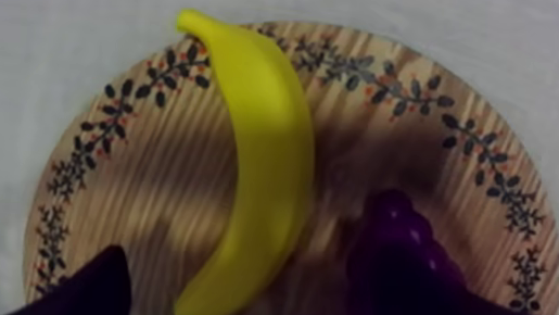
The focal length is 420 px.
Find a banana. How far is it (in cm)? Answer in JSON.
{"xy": [257, 79], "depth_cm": 18.0}
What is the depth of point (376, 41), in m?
0.201
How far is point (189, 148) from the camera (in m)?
0.218
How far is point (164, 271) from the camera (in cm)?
22.8
